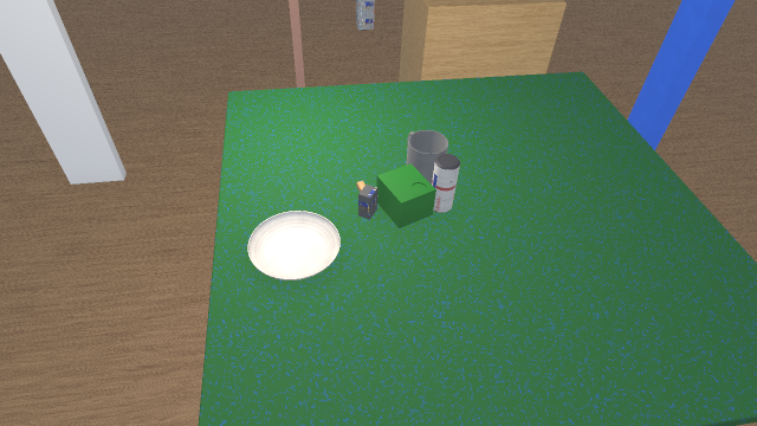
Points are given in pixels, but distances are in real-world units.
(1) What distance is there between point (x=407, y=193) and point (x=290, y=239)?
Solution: 26.7 centimeters
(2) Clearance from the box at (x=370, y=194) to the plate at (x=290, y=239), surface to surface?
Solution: 7.3 centimeters
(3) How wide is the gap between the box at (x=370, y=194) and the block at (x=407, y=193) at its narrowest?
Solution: 1.2 centimeters
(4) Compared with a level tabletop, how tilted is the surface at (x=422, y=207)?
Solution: 90°
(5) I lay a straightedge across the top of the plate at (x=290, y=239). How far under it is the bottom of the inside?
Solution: 2.3 centimeters
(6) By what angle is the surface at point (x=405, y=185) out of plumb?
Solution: 89°
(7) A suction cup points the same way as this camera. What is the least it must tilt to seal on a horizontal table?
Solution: 45°
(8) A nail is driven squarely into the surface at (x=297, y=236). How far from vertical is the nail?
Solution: 0°
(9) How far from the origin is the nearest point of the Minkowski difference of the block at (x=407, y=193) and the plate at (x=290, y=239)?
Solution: 13.0 centimeters
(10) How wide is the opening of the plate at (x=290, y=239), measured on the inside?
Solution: 18.4 centimeters
